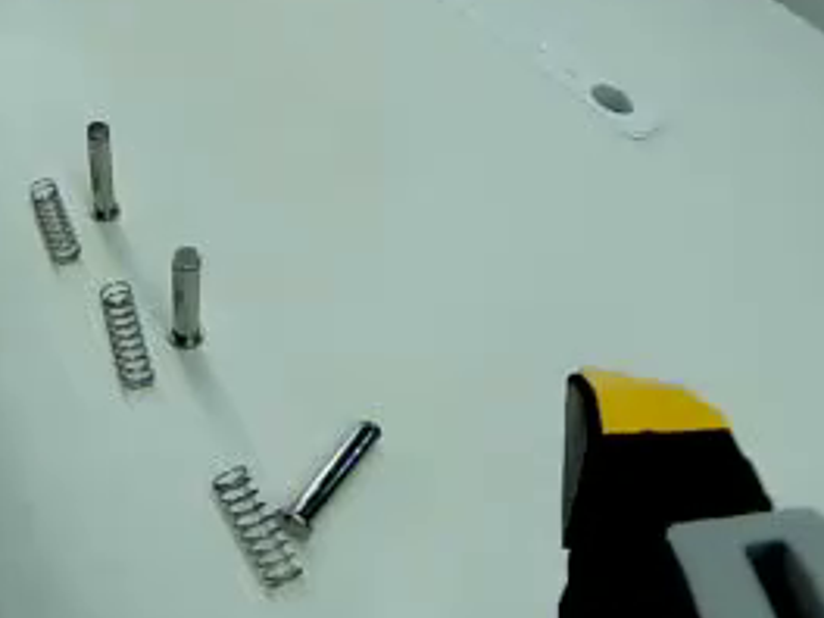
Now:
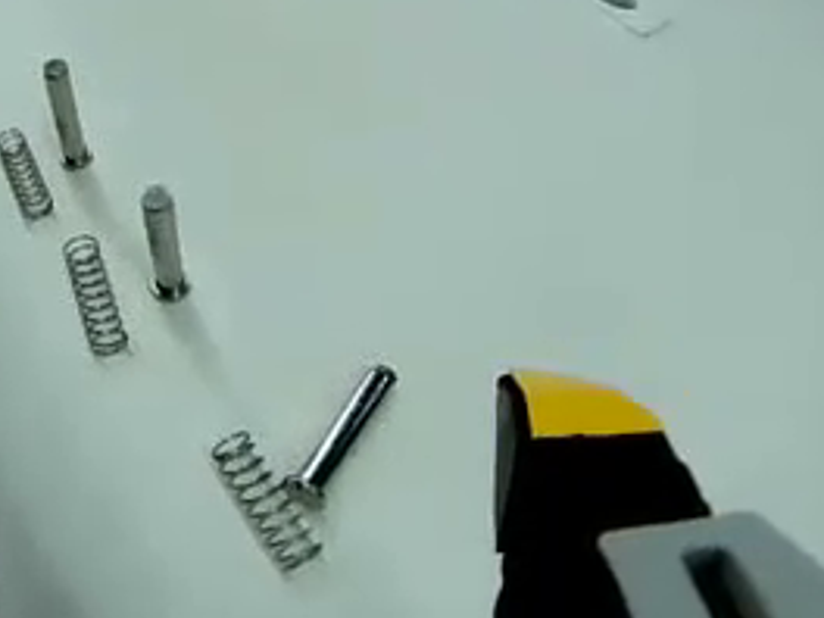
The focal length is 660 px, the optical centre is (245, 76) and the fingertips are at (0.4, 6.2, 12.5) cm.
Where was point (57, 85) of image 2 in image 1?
[98, 146]
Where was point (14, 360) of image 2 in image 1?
[40, 387]
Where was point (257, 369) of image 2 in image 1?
[260, 414]
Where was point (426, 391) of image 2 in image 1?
[407, 445]
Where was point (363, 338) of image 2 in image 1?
[355, 395]
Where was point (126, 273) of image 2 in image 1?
[147, 319]
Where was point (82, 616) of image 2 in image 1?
out of view
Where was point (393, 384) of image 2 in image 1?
[377, 439]
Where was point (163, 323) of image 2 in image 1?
[179, 366]
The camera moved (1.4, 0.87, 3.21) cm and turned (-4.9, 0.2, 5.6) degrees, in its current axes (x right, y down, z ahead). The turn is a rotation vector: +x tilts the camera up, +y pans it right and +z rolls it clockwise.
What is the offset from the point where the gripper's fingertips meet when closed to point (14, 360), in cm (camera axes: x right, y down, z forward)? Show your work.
In image 1: (40, 387)
Lens distortion: too large to triangulate
Depth ~ 23.1 cm
Right of the camera ~ -9.1 cm
Down from the camera ~ 11.2 cm
From the fingertips = (right, down, depth) - fingertips = (-9.1, 11.2, 23.1) - (0.4, 6.2, 12.5) = (-9.5, 5.0, 10.6) cm
Between the fingers? no
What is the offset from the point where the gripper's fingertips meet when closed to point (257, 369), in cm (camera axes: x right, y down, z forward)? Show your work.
In image 1: (260, 414)
Lens distortion: too large to triangulate
Depth ~ 23.1 cm
Right of the camera ~ 0.4 cm
Down from the camera ~ 11.0 cm
From the fingertips = (right, down, depth) - fingertips = (0.4, 11.0, 23.1) - (0.4, 6.2, 12.5) = (0.0, 4.8, 10.6) cm
Between the fingers? no
